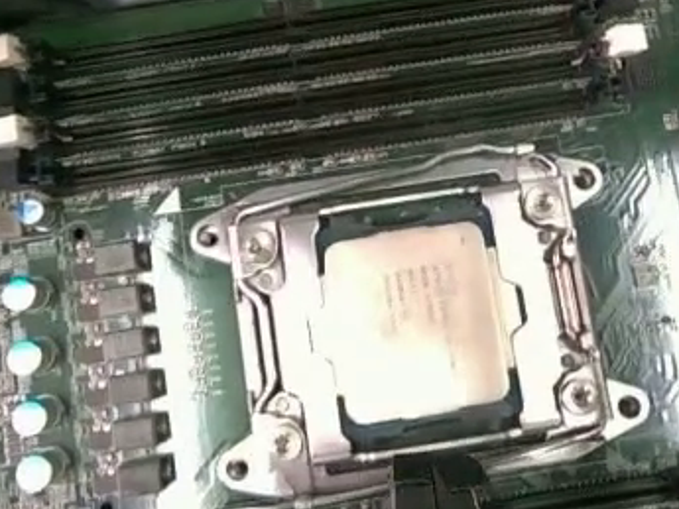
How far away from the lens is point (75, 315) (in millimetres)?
195

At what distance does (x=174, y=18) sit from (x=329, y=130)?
5.0 centimetres

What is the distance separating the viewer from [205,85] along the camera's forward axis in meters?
0.20

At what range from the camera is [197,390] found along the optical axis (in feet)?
0.63

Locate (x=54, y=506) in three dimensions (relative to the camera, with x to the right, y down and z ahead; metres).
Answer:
(-0.067, 0.059, 0.192)

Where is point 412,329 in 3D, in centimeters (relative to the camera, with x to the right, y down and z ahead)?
(1.7, 1.7, 18.3)

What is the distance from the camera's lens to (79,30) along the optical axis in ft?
0.66

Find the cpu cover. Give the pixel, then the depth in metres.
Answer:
(286, 325), 0.187 metres

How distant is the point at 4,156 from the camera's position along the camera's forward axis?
186 mm

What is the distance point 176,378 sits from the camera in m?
0.19

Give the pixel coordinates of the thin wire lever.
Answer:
(439, 158)

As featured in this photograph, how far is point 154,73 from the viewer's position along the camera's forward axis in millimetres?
198

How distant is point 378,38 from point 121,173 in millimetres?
73

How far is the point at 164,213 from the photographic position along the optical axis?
0.20m

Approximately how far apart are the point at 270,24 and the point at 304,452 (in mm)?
106

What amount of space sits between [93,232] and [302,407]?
2.65 inches
